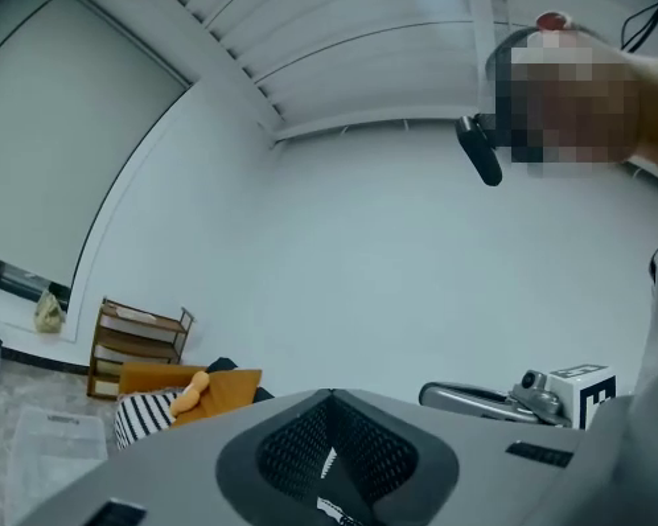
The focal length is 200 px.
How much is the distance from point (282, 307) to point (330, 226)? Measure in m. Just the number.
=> 0.61
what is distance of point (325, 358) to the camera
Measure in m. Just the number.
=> 0.98
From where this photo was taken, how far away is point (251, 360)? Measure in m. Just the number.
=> 1.17
